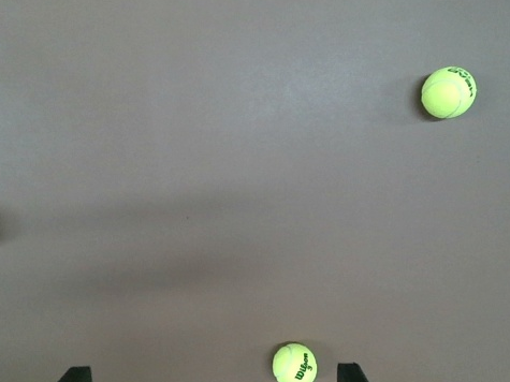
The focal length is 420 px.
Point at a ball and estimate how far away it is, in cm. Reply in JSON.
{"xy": [449, 89], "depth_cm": 53.6}
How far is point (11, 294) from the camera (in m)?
0.663
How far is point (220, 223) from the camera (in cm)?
63.3
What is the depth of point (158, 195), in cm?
62.6
